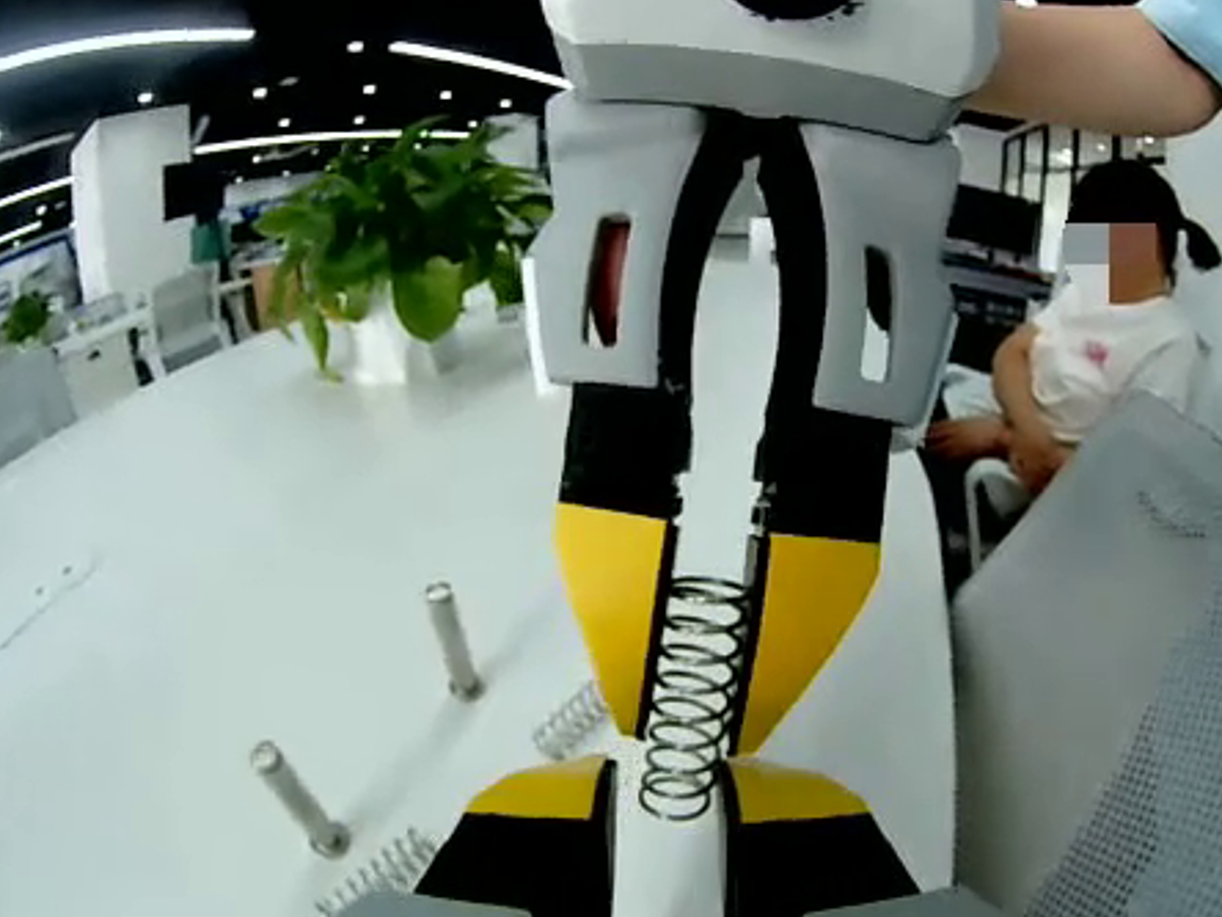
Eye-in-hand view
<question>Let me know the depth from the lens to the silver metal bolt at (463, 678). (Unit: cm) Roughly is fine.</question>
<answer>approx. 24 centimeters</answer>
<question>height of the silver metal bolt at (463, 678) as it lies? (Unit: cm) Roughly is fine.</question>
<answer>approx. 6 centimeters</answer>
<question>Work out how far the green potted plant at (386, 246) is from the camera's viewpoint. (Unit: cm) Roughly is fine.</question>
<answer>approx. 48 centimeters</answer>
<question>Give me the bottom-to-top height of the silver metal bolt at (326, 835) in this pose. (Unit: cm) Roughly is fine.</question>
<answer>approx. 6 centimeters</answer>
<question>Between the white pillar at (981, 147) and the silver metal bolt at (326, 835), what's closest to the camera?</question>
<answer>the silver metal bolt</answer>
